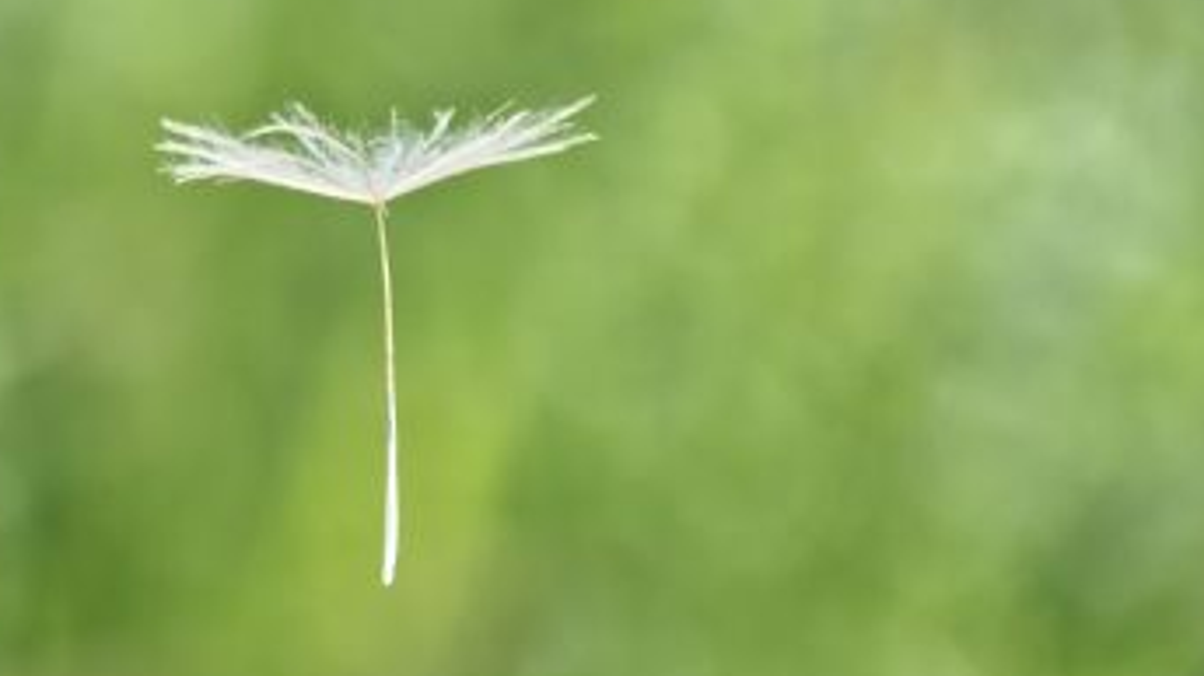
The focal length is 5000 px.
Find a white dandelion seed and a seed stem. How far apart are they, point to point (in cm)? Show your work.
White dandelion seed: at (369, 187), depth ≈ 15.0 cm
Seed stem: at (390, 401), depth ≈ 15.4 cm
Offset in the image plane ≈ 0.7 cm
Depth offset = 15.4 - 15.0 = 0.4 cm
Total distance = √(offset in the image plane² + depth offset²) = √(0.7² + 0.4²) = 0.8 cm
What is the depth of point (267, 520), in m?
0.154
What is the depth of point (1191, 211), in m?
0.156
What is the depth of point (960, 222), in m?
0.154
